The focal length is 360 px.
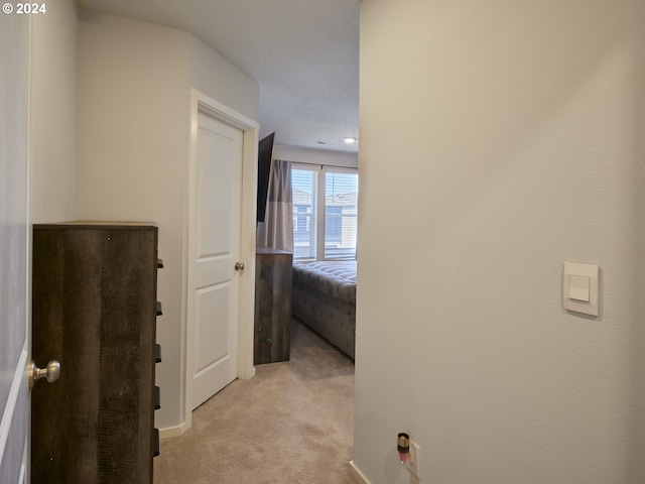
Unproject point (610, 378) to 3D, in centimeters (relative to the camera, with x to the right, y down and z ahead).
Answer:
(64, 30, 81)

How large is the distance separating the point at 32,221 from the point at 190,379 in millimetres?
1480

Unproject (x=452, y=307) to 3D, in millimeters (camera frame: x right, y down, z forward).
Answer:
(443, 222, 1248)

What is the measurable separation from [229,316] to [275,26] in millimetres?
2048

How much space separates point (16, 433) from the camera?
0.64 m

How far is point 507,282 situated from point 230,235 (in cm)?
222

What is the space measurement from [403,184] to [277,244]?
403 centimetres

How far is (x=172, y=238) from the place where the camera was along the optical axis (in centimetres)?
219

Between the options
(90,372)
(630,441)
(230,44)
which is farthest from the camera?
(230,44)

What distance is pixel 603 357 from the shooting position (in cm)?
82

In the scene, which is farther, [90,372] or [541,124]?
[90,372]

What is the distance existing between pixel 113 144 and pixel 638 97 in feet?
7.46

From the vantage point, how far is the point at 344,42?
2.27 meters

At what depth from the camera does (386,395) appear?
62.2 inches

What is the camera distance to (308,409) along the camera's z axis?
254cm

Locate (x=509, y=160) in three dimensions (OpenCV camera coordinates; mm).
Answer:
(536, -233, 1046)

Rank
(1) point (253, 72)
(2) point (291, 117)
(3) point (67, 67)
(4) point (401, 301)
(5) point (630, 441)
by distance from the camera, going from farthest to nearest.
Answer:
(2) point (291, 117) → (1) point (253, 72) → (3) point (67, 67) → (4) point (401, 301) → (5) point (630, 441)

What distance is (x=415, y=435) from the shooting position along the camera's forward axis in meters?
1.41

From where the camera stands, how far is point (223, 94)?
8.36 ft

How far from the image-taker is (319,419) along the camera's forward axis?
2.40 meters

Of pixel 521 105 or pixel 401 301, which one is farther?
pixel 401 301

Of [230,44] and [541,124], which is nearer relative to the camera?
[541,124]

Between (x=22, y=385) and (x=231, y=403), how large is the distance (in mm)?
2084
